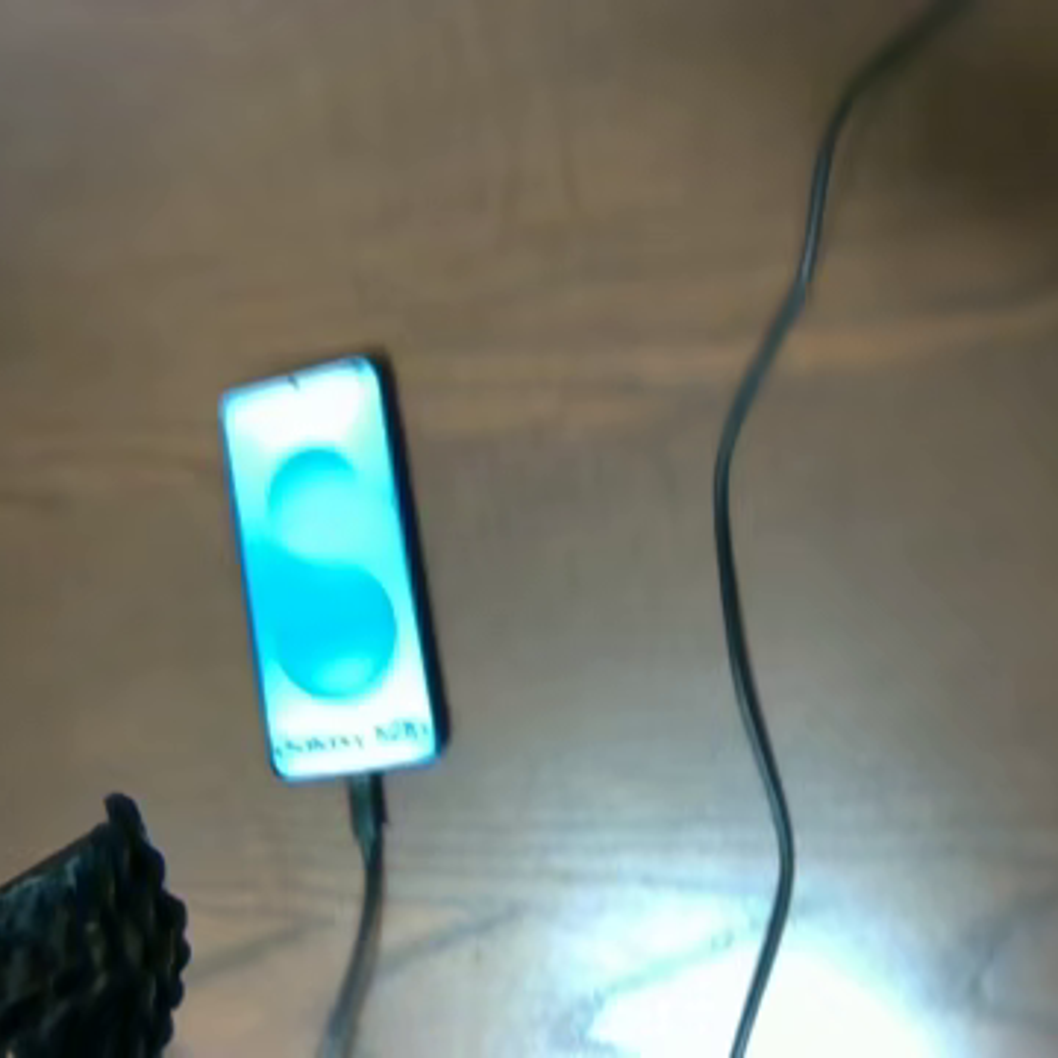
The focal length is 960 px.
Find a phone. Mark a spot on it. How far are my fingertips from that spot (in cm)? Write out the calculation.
Where the fingertips would meet: at (606, 875), depth ≈ 9.5 cm
Phone: at (345, 659), depth ≈ 36.9 cm
Ahead = object depth - fingertip depth = 36.9 - 9.5 = 27.4 cm
Right of the fingertips ≈ -10.1 cm
Down from the fingertips ≈ 1.7 cm
Total distance = √(ahead² + right² + down²) = √(27.4² + (-10.1)² + 1.7²) = 29.3 cm
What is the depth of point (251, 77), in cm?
40.1
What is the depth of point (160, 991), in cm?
9.8
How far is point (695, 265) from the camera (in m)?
0.352
